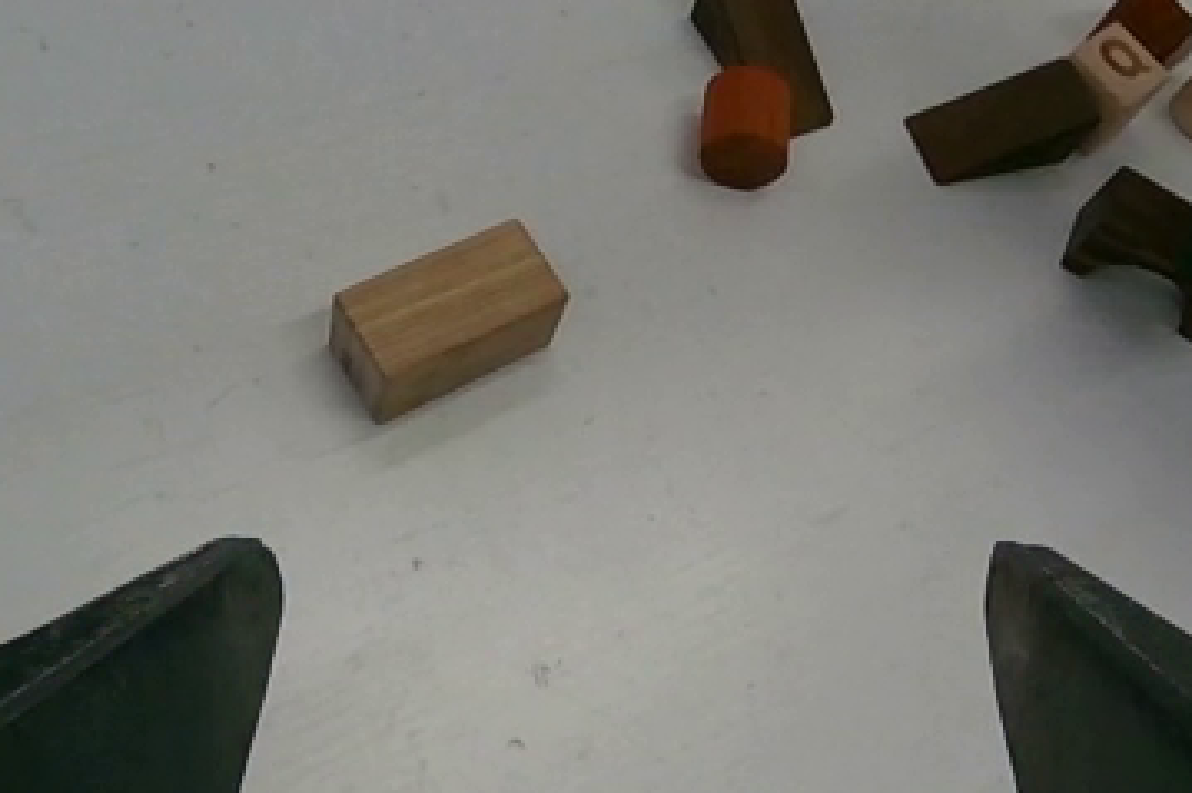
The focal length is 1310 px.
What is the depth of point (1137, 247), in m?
0.448
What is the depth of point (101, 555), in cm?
33.5
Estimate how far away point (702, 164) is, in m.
0.431
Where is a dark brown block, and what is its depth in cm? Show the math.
Pixel: (745, 14)
Edges: (723, 62), (805, 35)
Size in pixels = sqrt((805 - 723)^2 + (62 - 35)^2) = 86 px
True size ≈ 3.1 cm
Distance from the camera = focal length * true size / size in pixels = 1310 * 3.1 / 86 = 47.2 cm
